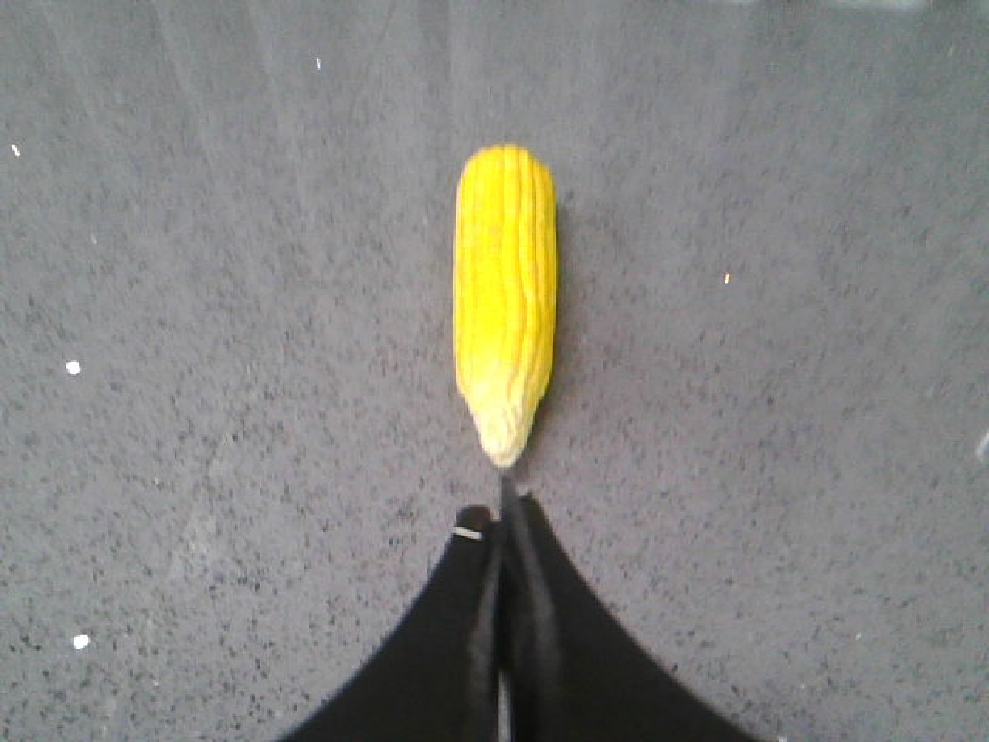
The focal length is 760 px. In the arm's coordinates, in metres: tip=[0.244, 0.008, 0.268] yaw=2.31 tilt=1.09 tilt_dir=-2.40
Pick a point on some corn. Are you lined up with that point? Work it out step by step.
Corn: pixel (506, 197)
Where the gripper would land if it went straight down: below the image
Error right in the image ≈ 0.003 m
Error up in the image ≈ 0.242 m
Image right, in the arm's axes = (cos(yaw), sin(yaw)) = (cos(2.31), sin(2.31)) = (-0.674, 0.739)
Image up, in the arm's axes = (-sin(yaw), cos(yaw)) = (-0.739, -0.674)
Move = error right × image right + error up × image up = 0.003 × (-0.674, 0.739) + 0.242 × (-0.739, -0.674) = (-0.181, -0.161) m
New position = tip + move = (0.244, 0.008) + (-0.181, -0.161) = (0.063, -0.153) m
Distance to move = √((-0.181)² + (-0.161)²) = 0.242 m
Lined up (within 0.02 m)? 0.242 ≥ 0.02, so no
